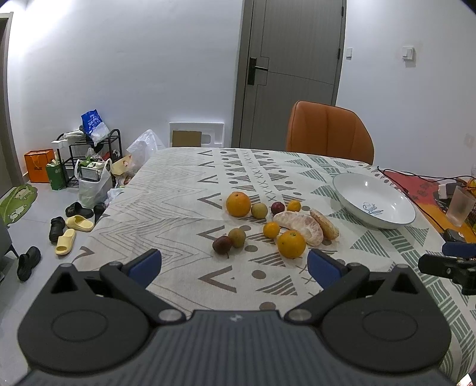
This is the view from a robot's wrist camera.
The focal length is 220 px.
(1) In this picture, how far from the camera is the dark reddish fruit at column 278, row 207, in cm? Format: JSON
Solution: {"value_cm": 37.5}
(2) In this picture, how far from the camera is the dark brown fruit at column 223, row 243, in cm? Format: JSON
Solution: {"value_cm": 28.7}
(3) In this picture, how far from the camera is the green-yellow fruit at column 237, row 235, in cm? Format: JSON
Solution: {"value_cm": 30.2}
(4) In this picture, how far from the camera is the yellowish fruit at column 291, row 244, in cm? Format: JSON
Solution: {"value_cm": 28.5}
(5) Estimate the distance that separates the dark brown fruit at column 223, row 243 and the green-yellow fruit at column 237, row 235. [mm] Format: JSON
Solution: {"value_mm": 25}
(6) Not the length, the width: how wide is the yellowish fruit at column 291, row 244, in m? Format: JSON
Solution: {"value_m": 0.037}
